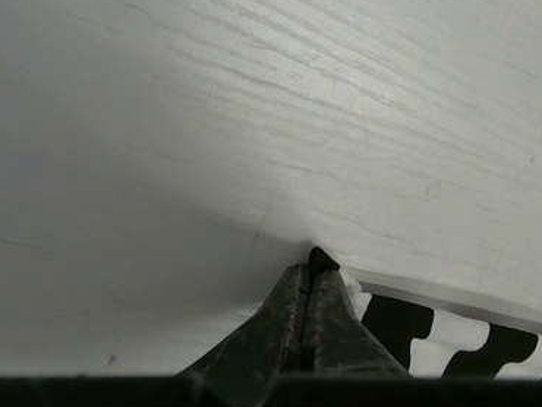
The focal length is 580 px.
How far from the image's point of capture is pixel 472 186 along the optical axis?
0.154m

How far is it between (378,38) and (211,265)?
0.068 meters

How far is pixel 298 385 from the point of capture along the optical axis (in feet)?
0.123

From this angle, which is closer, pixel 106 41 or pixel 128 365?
pixel 106 41

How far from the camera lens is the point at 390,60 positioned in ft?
0.449

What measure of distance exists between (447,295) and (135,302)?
0.087 m

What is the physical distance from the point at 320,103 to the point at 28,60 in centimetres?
6.2

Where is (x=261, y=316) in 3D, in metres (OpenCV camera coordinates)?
(-0.002, 0.021, 0.108)

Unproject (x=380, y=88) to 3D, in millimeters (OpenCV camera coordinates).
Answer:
(27, -28, 138)

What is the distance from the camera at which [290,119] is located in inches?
5.35

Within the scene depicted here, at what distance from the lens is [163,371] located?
150 millimetres

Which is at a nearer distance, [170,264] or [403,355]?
[170,264]

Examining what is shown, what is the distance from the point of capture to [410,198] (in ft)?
0.493

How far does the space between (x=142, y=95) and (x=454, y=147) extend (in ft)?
0.259

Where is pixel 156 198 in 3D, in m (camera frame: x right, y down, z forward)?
(-0.026, -0.001, 0.135)

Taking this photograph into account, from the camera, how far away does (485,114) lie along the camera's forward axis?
147 mm

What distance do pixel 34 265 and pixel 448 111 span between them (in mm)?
106

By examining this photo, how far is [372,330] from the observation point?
0.523 feet

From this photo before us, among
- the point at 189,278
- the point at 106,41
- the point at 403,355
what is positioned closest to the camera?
the point at 106,41

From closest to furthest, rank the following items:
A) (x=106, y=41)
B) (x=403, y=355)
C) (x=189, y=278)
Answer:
(x=106, y=41)
(x=189, y=278)
(x=403, y=355)

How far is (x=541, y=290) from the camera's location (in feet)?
0.565

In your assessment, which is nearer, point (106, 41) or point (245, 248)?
point (106, 41)

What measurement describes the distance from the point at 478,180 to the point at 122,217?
0.093 m
